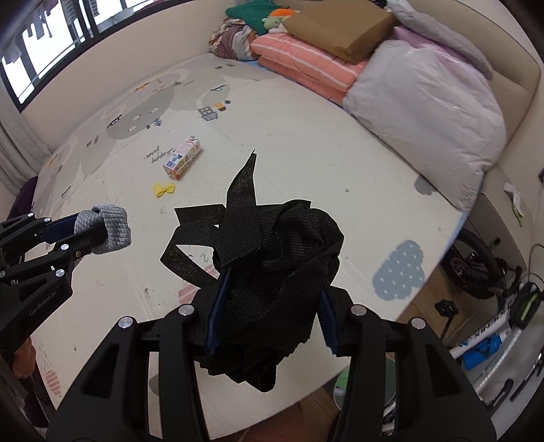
How far into the scene is the point at (112,150), counting from the camera in millimeters? Roughly is fine. Digits only.
Answer:
618
what is distance of the point at (271,188) to the camera
Use millimeters. Roughly is fine. Digits only.
Answer:
481
Answer this for the image: the point at (138,86) closer to the camera than the point at (261,183)? (yes/no)
Answer:
no
I'd like the distance from the camera to the point at (291,168). Use millimeters. Roughly is fine. Digits only.
Answer:
505
